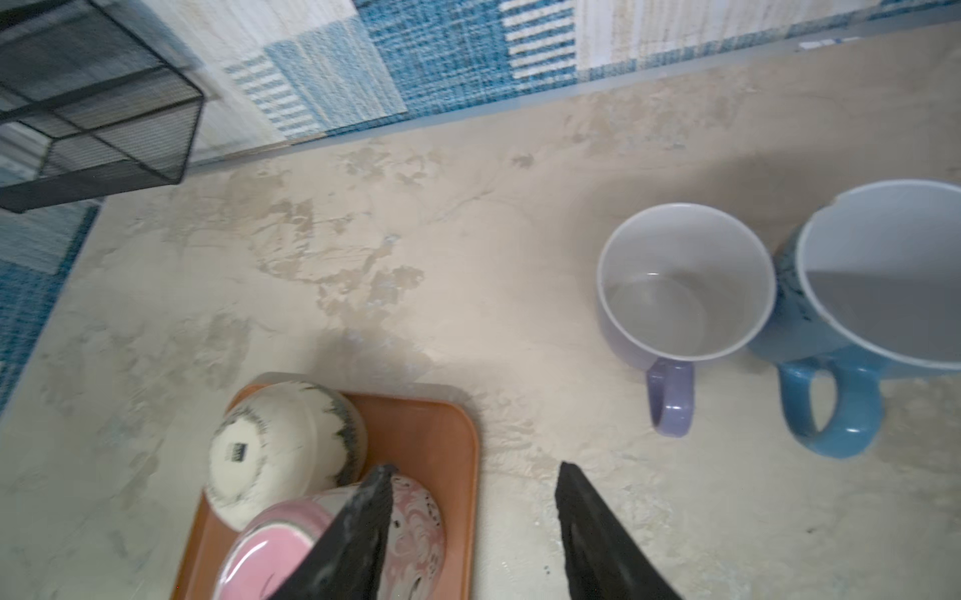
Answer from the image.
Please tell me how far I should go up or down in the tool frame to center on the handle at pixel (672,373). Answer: down by 0.030 metres
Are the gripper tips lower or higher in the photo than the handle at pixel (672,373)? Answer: lower
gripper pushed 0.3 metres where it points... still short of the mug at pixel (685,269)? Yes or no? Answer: no
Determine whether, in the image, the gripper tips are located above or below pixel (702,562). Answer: above
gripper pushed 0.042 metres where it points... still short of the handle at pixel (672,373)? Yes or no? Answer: yes
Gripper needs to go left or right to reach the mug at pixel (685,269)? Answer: right
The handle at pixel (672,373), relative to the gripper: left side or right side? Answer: right
